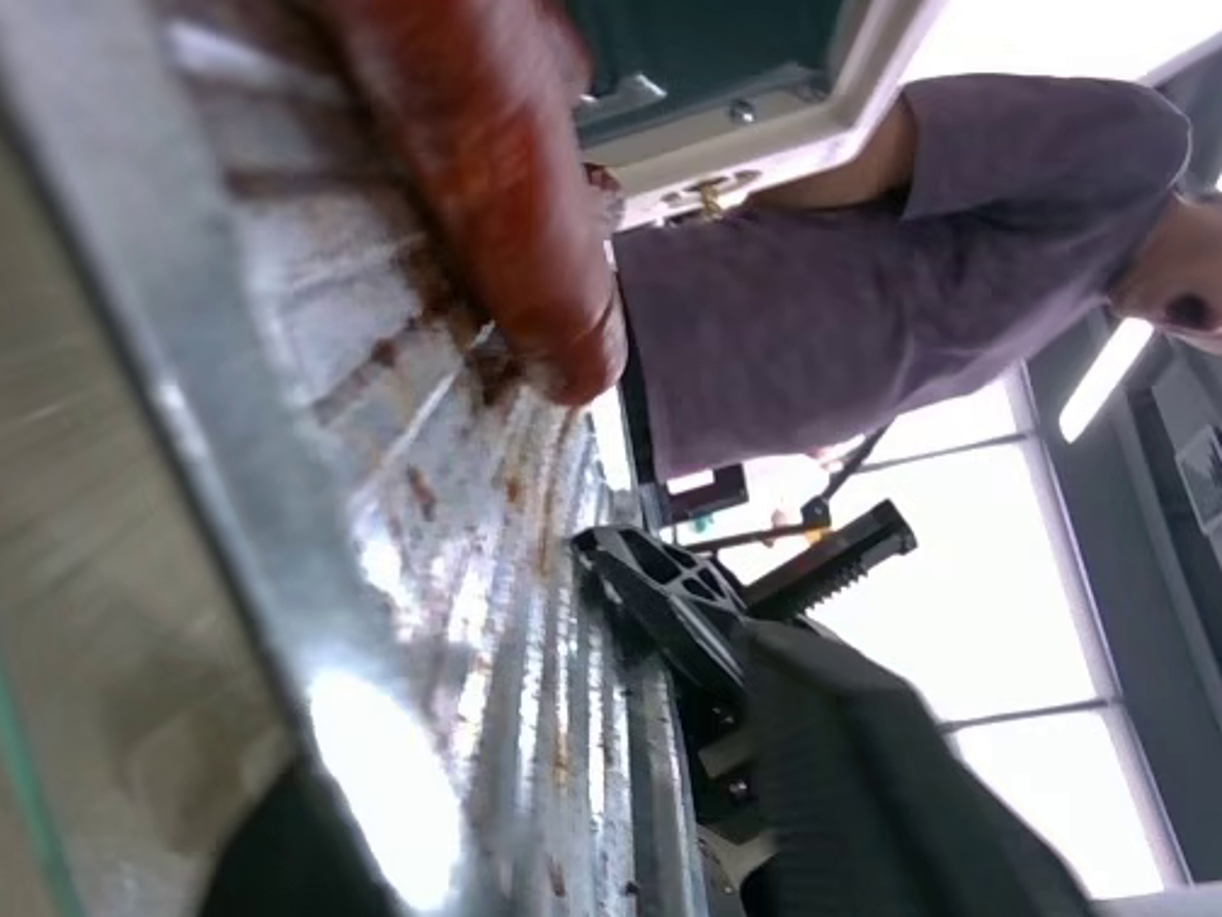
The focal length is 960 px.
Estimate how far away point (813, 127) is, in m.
0.345
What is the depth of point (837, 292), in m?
0.941
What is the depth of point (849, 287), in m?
0.941
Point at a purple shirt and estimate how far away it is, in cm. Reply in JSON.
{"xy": [794, 331], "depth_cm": 94.6}
